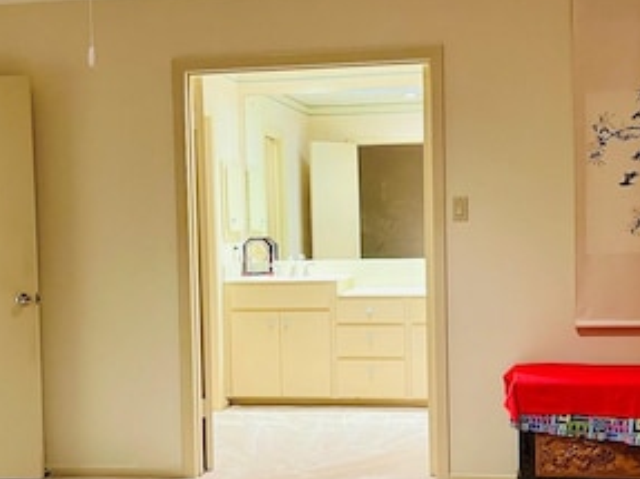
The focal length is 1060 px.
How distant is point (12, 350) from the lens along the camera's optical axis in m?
5.04

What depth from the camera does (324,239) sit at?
25.2ft

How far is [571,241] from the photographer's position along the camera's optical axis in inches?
185

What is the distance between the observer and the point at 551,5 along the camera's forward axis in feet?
15.4

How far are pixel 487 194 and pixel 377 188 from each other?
289 cm

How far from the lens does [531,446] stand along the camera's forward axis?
424 cm

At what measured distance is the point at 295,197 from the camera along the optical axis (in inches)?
305

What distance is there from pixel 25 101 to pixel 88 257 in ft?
2.58

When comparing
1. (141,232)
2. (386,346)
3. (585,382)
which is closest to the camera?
(585,382)

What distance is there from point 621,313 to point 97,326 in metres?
2.45

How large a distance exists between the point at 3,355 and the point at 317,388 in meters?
2.31

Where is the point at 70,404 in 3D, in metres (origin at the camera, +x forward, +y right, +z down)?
(5.17, -1.22, 0.81)

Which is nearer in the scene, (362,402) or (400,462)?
(400,462)

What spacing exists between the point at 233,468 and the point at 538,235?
6.22 feet

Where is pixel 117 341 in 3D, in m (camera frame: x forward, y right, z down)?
(5.12, -0.98, 0.50)

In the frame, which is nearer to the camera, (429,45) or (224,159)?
(429,45)

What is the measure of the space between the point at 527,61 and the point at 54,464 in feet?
9.67

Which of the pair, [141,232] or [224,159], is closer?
[141,232]

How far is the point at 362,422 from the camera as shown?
6.26 metres

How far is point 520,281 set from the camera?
474cm

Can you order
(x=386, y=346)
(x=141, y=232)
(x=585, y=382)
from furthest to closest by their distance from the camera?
(x=386, y=346) > (x=141, y=232) > (x=585, y=382)

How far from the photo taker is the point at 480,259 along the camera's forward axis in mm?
4770

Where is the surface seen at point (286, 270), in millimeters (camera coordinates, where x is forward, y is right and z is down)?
(7515, -236, 223)
